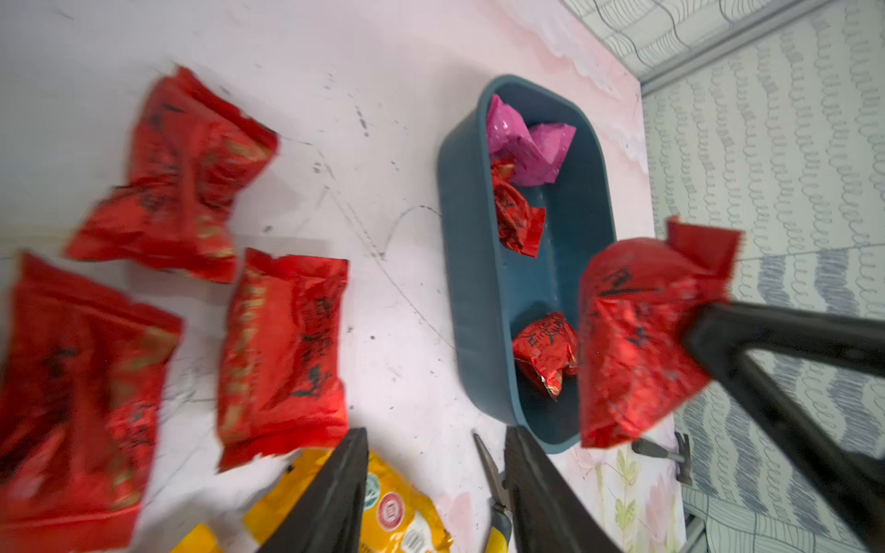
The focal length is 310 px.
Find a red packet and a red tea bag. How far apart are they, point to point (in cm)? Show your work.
Red packet: at (281, 390), depth ~ 14.0 cm
Red tea bag: at (93, 344), depth ~ 11.2 cm
Difference in the image plane ~ 6.0 cm
Depth difference = 14.0 - 11.2 = 2.8 cm
Distance = sqrt(difference in the image plane**2 + depth difference**2) = sqrt(6.0**2 + 2.8**2) = 6.6 cm
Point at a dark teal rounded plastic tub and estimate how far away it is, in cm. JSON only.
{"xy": [486, 306], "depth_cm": 20.5}
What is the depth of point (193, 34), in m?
0.166
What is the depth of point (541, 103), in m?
0.252
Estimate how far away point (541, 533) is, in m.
0.069
